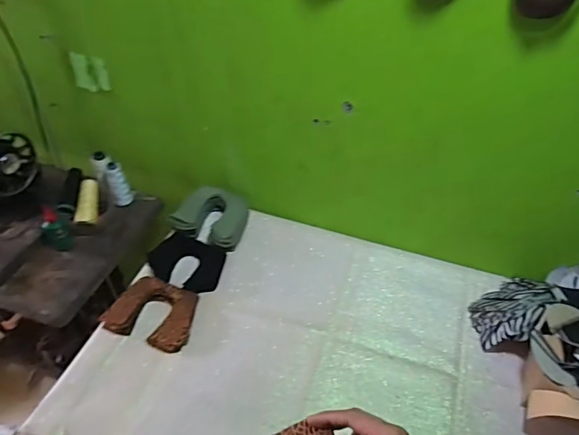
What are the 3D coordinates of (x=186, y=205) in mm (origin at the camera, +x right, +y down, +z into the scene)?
(-228, -26, 1082)

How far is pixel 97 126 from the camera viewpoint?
1185 mm

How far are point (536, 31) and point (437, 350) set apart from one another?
58.1cm

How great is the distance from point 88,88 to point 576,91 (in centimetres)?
98.2

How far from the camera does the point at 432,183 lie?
0.967 metres

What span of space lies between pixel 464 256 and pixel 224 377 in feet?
1.971

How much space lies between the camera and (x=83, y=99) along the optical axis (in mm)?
1138

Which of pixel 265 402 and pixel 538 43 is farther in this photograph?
pixel 265 402

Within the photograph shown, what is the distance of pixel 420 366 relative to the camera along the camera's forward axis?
864 millimetres

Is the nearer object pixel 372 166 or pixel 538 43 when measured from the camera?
pixel 538 43

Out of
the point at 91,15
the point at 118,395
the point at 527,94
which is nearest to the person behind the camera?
the point at 527,94

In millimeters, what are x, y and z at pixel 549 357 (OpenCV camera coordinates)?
(447, 241, 754)

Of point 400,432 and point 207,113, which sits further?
point 207,113

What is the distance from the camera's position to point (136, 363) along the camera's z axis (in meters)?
0.868

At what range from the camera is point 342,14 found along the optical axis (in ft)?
2.542

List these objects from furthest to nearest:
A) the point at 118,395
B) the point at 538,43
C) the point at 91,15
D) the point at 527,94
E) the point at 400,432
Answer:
the point at 91,15
the point at 118,395
the point at 527,94
the point at 538,43
the point at 400,432

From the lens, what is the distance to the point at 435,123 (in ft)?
2.838

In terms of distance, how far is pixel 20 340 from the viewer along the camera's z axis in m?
1.747

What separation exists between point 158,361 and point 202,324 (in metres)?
0.107

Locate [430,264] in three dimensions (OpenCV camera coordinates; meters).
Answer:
(0.329, 0.110, 1.042)

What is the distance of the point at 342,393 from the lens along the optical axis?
2.748 ft

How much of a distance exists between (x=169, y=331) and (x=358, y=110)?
0.561m

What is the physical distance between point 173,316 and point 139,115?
481 millimetres
